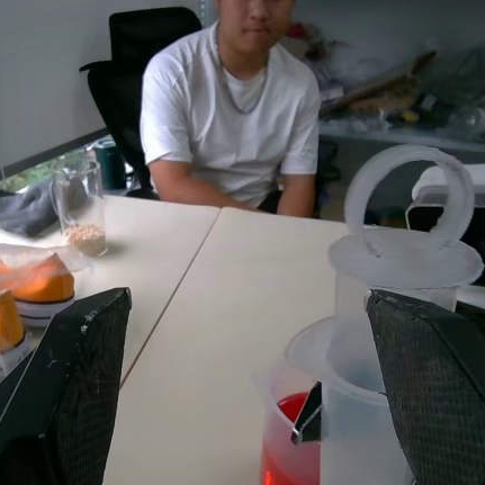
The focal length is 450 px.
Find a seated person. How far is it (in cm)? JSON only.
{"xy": [233, 106], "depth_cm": 100.5}
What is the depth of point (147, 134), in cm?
100.2
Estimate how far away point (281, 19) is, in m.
0.903
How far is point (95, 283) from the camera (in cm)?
55.3
